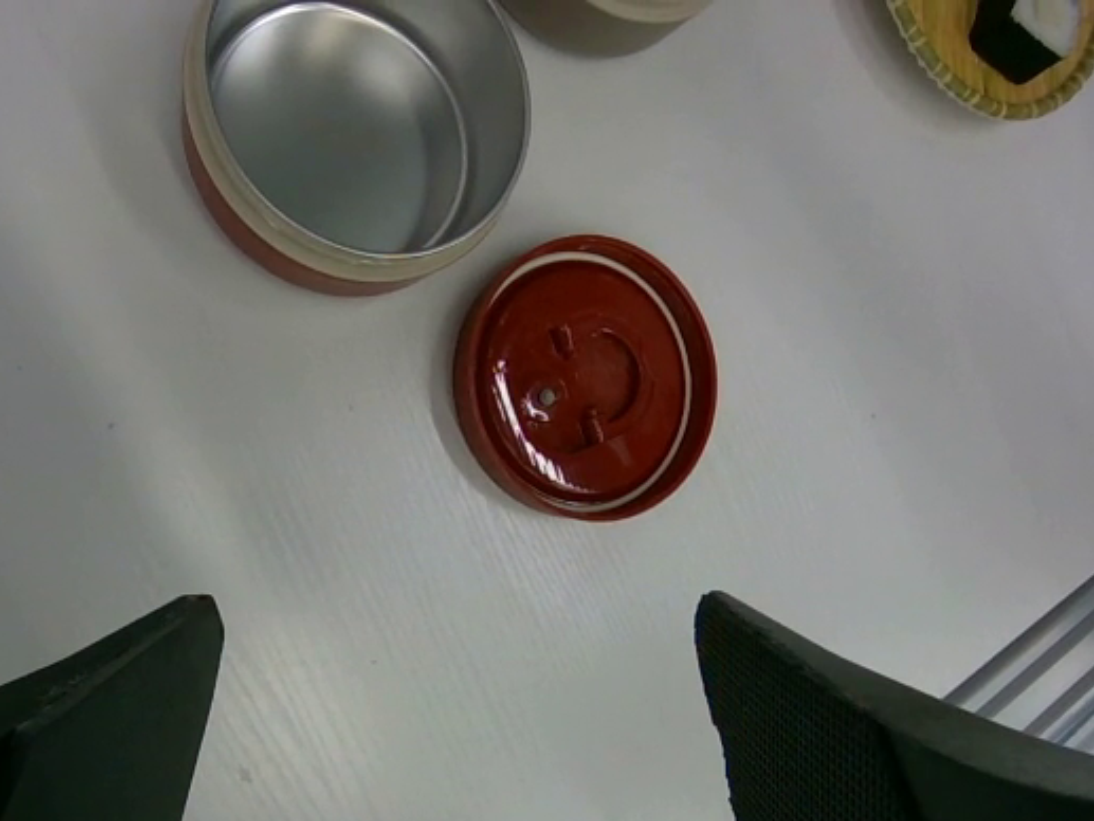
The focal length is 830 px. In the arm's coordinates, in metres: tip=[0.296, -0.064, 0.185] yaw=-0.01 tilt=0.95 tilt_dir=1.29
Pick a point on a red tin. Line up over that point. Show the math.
Red tin: at (354, 128)
Where the gripper would land: (294, 574)
Gap right in the image: about 0.020 m
Gap up in the image: about 0.168 m
Image right, in the arm's axes = (cos(yaw), sin(yaw)) = (cos(-0.01), sin(-0.01)) = (1.000, -0.010)
Image up, in the arm's axes = (-sin(yaw), cos(yaw)) = (0.010, 1.000)
Move = gap right * image right + gap up * image up = 0.020 * (1.000, -0.010) + 0.168 * (0.010, 1.000) = (0.022, 0.168) m
Goal = tip + move = (0.296, -0.064) + (0.022, 0.168) = (0.318, 0.104) m
Distance to move = sqrt(0.022^2 + 0.168^2) = 0.169 m
Lined up before moving (within 0.02 m)? 0.169 >= 0.02, so no
